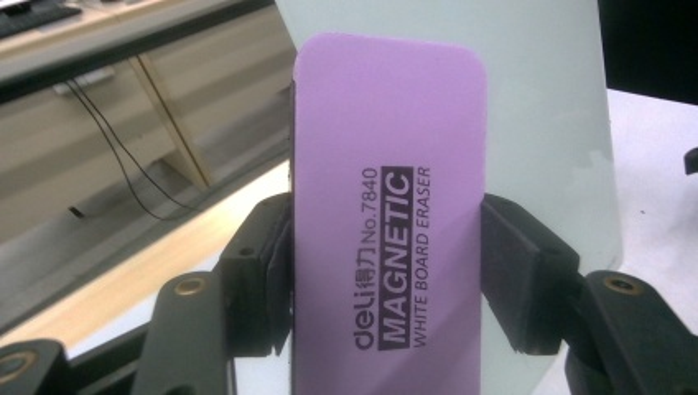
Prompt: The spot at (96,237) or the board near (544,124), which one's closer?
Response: Looks like the board near (544,124).

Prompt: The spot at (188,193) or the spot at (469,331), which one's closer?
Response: Looks like the spot at (469,331).

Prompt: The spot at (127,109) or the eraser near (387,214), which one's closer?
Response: Looks like the eraser near (387,214).

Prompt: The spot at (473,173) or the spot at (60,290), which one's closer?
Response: Looks like the spot at (473,173).

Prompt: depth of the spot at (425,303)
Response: Depth: 8.1 cm.

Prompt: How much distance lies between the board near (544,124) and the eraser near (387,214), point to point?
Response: It's about 18.2 cm.

